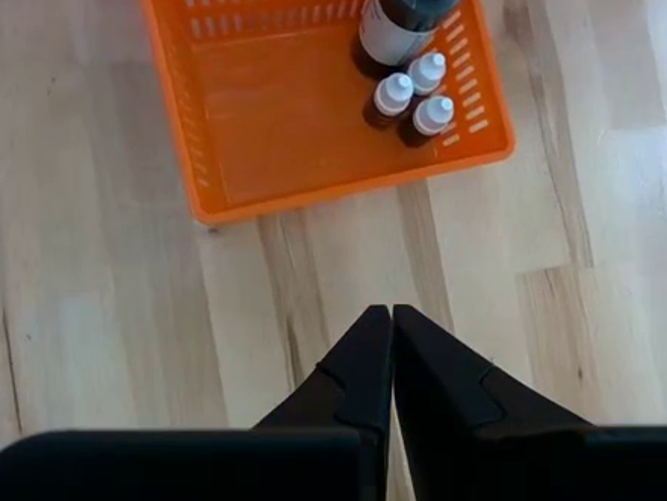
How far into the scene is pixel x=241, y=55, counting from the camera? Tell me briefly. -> Approximately 26.6 cm.
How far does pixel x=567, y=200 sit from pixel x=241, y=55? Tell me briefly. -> About 21.1 cm apart.
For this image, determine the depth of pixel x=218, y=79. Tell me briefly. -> Pixel x=218, y=79 sits about 26.4 cm away.
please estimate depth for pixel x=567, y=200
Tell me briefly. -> Roughly 30.0 cm.
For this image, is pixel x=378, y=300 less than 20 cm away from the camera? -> nope
